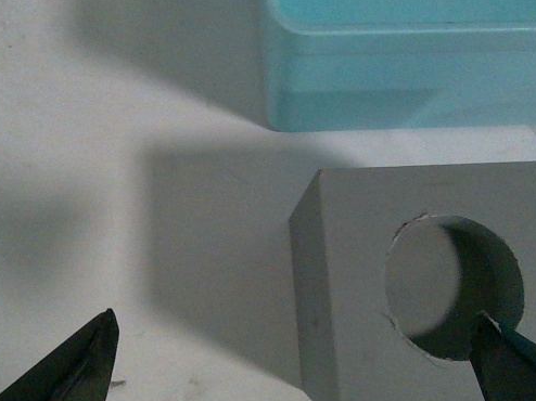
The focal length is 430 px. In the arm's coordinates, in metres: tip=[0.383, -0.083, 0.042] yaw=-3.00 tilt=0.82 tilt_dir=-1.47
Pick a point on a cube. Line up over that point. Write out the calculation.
Cube: at (366, 285)
Going straight down, the gripper lands at: (246, 337)
Gap right in the image ≈ 0.035 m
Gap up in the image ≈ 0.015 m
Image right, in the arm's axes = (cos(yaw), sin(yaw)) = (cos(-3.00), sin(-3.00)) = (-0.990, -0.141)
Image up, in the arm's axes = (-sin(yaw), cos(yaw)) = (0.141, -0.990)
Move = gap right · image right + gap up · image up = 0.035 · (-0.990, -0.141) + 0.015 · (0.141, -0.990) = (-0.033, -0.020) m
New position = tip + move = (0.383, -0.083) + (-0.033, -0.020) = (0.350, -0.103) m
Distance to move = √((-0.033)² + (-0.020)²) = 0.039 m
Lined up before the move (within 0.02 m)? 0.039 ≥ 0.02, so no
